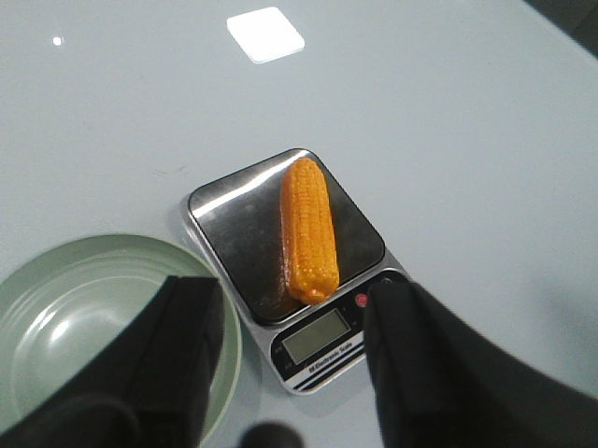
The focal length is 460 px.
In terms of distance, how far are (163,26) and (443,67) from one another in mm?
369

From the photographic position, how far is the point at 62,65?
522mm

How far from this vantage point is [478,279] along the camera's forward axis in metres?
0.448

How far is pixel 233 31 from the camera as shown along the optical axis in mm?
599

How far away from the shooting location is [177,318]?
94 millimetres

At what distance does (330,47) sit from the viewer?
0.610m

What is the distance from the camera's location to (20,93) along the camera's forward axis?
1.612ft

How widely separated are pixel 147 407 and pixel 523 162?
1.828ft

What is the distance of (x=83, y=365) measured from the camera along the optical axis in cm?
34.6

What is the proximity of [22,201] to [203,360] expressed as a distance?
0.409 m

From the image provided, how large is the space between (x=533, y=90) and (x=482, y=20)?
0.149m

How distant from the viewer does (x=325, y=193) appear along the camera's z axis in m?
0.394

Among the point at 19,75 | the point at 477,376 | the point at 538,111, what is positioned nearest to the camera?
the point at 477,376

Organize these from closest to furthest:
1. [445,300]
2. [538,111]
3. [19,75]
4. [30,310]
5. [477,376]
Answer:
[477,376] → [30,310] → [445,300] → [19,75] → [538,111]

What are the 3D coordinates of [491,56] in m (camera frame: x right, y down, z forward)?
(0.269, -0.207, 0.649)

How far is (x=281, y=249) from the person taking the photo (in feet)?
1.278

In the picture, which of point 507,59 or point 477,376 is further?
point 507,59

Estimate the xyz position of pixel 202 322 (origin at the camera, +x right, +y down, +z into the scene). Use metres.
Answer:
(-0.020, 0.024, 0.093)

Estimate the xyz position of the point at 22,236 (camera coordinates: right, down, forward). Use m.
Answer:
(-0.241, 0.029, 0.402)

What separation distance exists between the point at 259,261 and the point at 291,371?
0.090 m

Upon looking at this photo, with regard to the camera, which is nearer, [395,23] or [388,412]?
[388,412]

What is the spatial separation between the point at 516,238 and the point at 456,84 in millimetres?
230

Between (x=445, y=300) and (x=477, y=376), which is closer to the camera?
(x=477, y=376)
